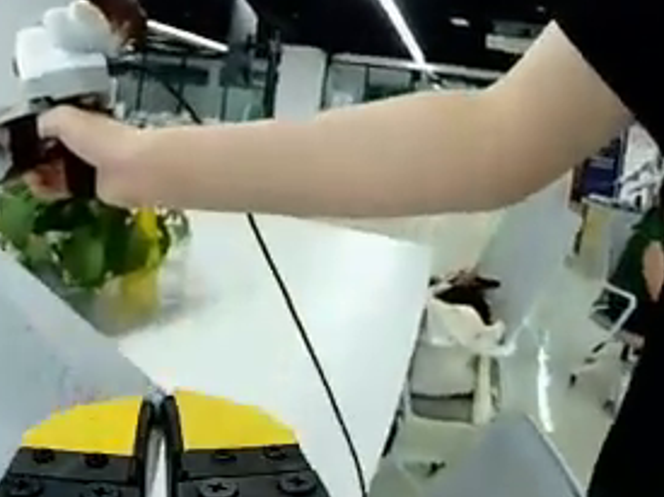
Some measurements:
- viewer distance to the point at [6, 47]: 2716 mm.
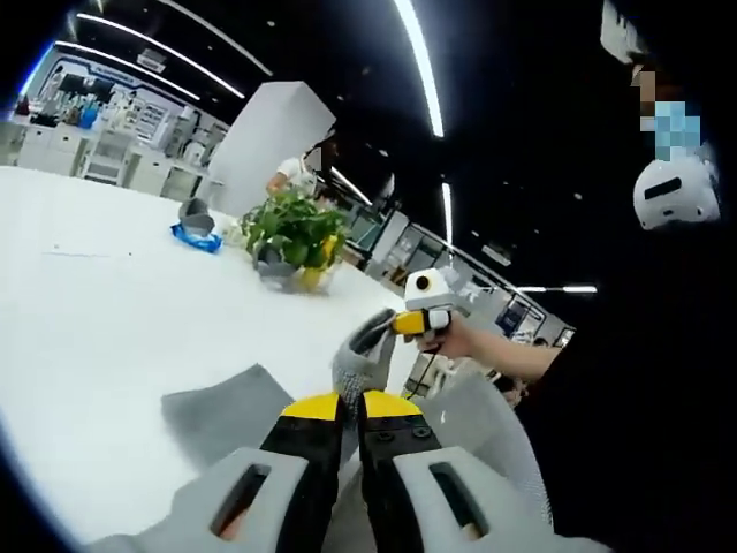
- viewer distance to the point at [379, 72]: 2132 mm.
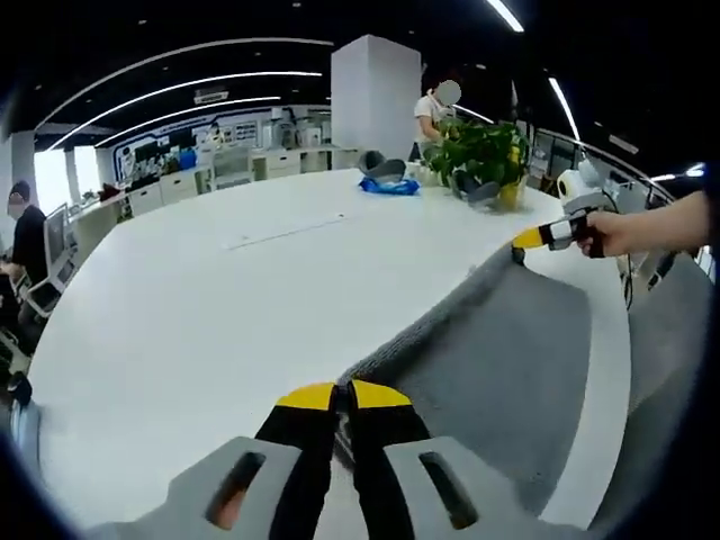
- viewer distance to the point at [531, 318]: 213 mm.
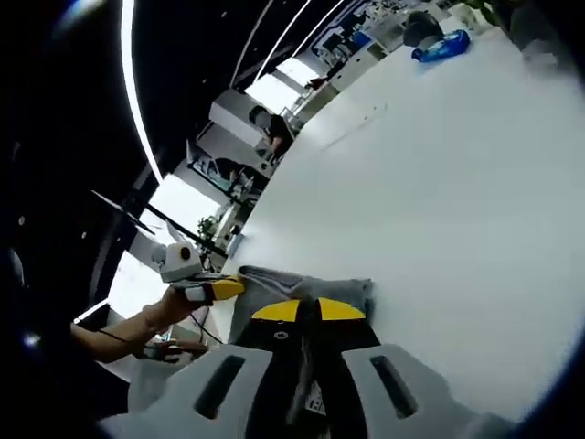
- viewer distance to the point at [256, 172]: 2714 mm.
